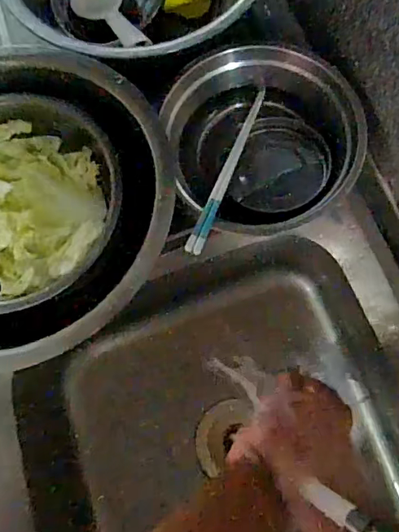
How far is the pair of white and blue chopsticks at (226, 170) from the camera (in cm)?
51.6
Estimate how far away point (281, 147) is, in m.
0.50
